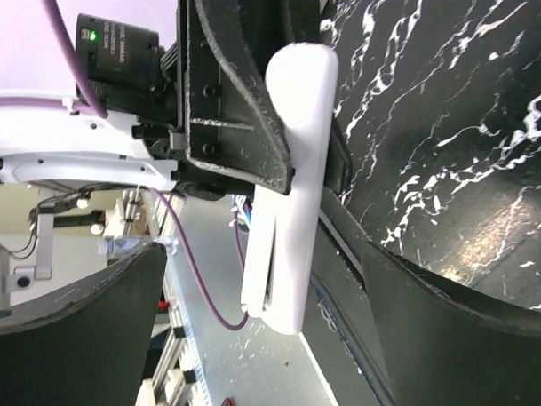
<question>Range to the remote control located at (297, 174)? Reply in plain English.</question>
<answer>About 14.7 cm.</answer>
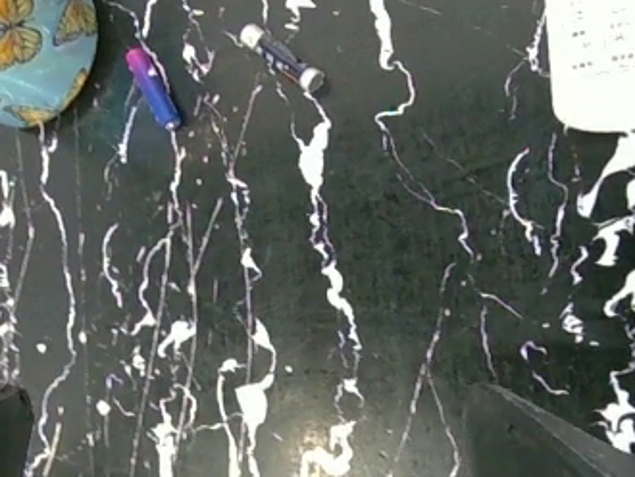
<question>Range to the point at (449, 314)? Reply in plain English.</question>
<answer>About 29.7 cm.</answer>
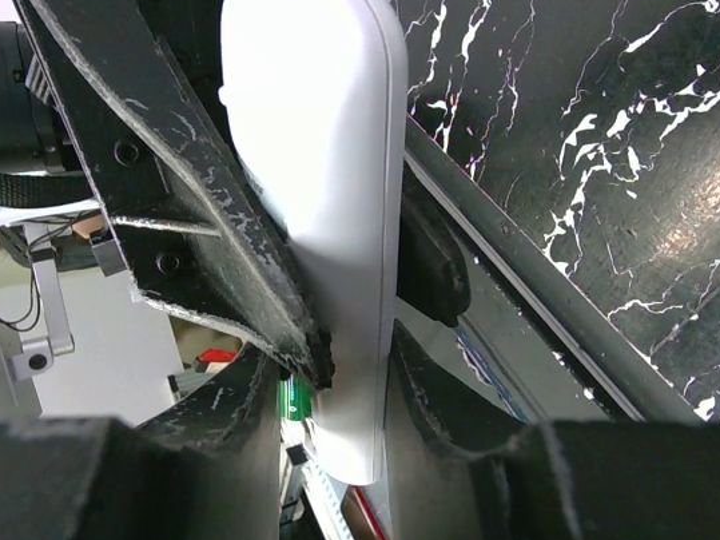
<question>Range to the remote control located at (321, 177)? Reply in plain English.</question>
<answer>About 8.2 cm.</answer>
